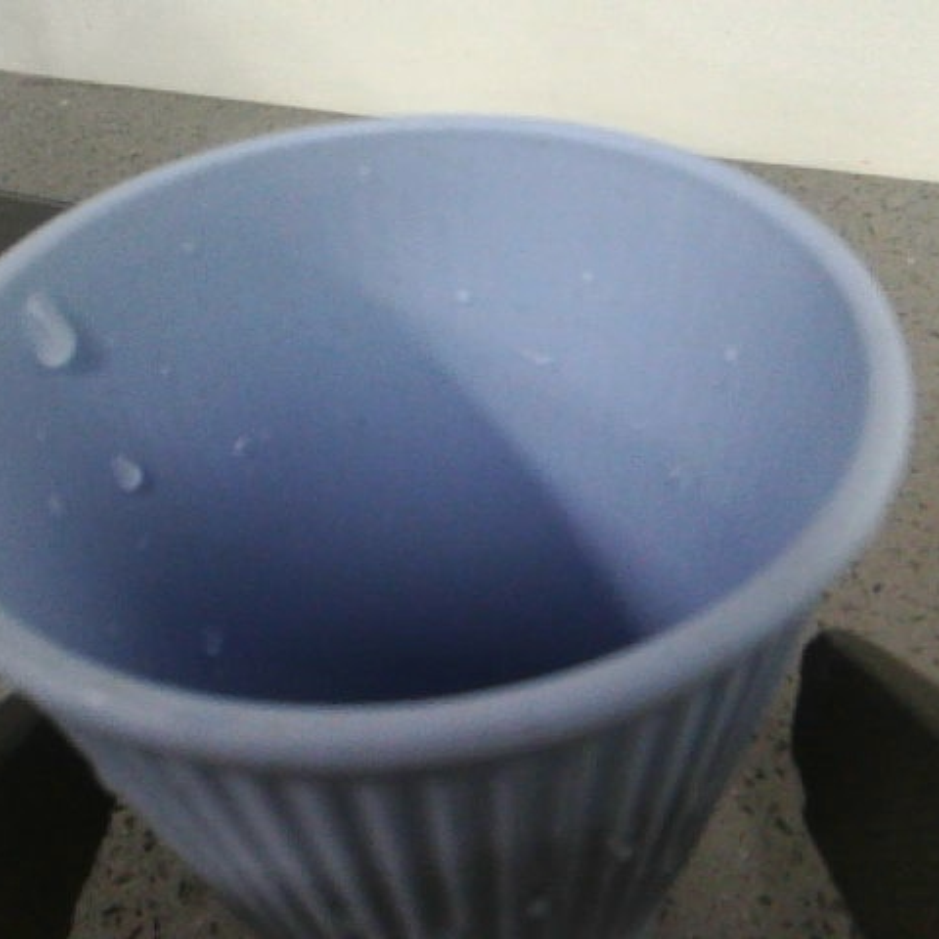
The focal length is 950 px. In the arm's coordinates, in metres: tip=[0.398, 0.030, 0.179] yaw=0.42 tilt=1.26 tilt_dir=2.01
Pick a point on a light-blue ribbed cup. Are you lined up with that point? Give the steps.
Light-blue ribbed cup: at (400, 480)
Going straight down, the gripper lands at: (491, 919)
Error right in the picture ≈ -0.008 m
Error up in the picture ≈ 0.026 m
Picture right, in the arm's axes = (cos(yaw), sin(yaw)) = (cos(0.42), sin(0.42)) = (0.913, 0.408)
Picture up, in the arm's axes = (-sin(yaw), cos(yaw)) = (-0.408, 0.913)
Move = error right · picture right + error up · picture up = -0.008 · (0.913, 0.408) + 0.026 · (-0.408, 0.913) = (-0.018, 0.020) m
Goal = tip + move = (0.398, 0.030) + (-0.018, 0.020) = (0.380, 0.050) m
Distance to move = √((-0.018)² + 0.020²) = 0.027 m
Lined up (within 0.02 m)? 0.027 ≥ 0.02, so no
